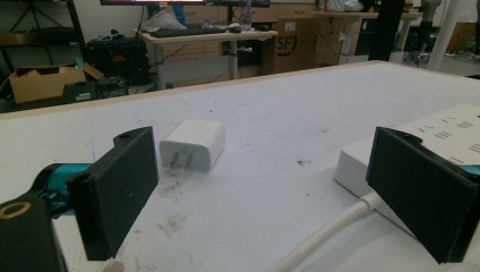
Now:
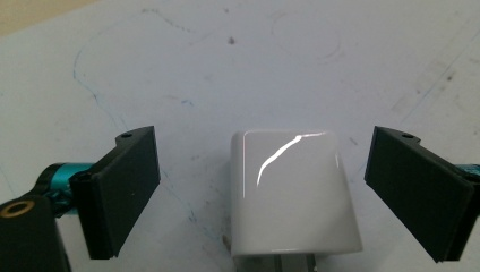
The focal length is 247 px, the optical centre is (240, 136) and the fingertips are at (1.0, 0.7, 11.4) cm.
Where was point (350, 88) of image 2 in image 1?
[260, 129]
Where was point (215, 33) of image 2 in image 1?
[204, 108]
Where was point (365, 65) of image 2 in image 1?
[275, 123]
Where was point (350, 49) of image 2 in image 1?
[272, 117]
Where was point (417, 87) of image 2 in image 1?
[301, 132]
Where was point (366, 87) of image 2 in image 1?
[270, 129]
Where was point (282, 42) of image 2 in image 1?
[236, 113]
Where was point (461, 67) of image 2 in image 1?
[336, 128]
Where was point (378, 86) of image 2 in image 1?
[277, 130]
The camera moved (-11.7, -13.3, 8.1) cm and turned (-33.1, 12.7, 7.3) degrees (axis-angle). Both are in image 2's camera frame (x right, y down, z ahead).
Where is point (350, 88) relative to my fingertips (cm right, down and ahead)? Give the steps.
In image 1: (260, 129)
Lens distortion: small
Without the rotation = (260, 129) rotated by (33.1, -12.7, -7.3) degrees = (190, -36)
Shift in x = 190 - 350 = -160 px
Pixels from centre = 190 - 240 = -50 px
Depth = (focal length × move right - pixels from centre × move ahead) / shift = (247 × (-11.7) - (-50) × 8.1) / (-160) = (-2889.9 - (-405)) / (-160) = -2484.9 / (-160) = 15.5 cm
Right of the camera = (x - centre x) × depth / focal length = (350 - 240) × 15.5 / 247 = 6.9 cm
Down from the camera = (y - centre y) × depth / focal length = (88 - 136) × 15.5 / 247 = -3.0 cm
From the fingertips = (right, down, depth) - fingertips = (6.9, -3.0, 15.5) - (1.0, 0.7, 11.4) = (5.9, -3.7, 4.1) cm
Between the fingers? no
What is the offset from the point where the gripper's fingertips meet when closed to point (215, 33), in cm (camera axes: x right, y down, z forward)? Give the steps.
In image 1: (204, 108)
Lens distortion: small
Without the rotation = (204, 108) rotated by (33.1, -12.7, -7.3) degrees = (107, -66)
Shift in x = 107 - 215 = -108 px
Pixels from centre = 107 - 240 = -133 px
Depth = (focal length × move right - pixels from centre × move ahead) / shift = (247 × (-11.7) - (-133) × 8.1) / (-108) = (-2889.9 - (-1077.3)) / (-108) = -1812.6 / (-108) = 16.8 cm
Right of the camera = (x - centre x) × depth / focal length = (215 - 240) × 16.8 / 247 = -1.7 cm
Down from the camera = (y - centre y) × depth / focal length = (33 - 136) × 16.8 / 247 = -7.0 cm
From the fingertips = (right, down, depth) - fingertips = (-1.7, -7.0, 16.8) - (1.0, 0.7, 11.4) = (-2.7, -7.7, 5.4) cm
Between the fingers? no
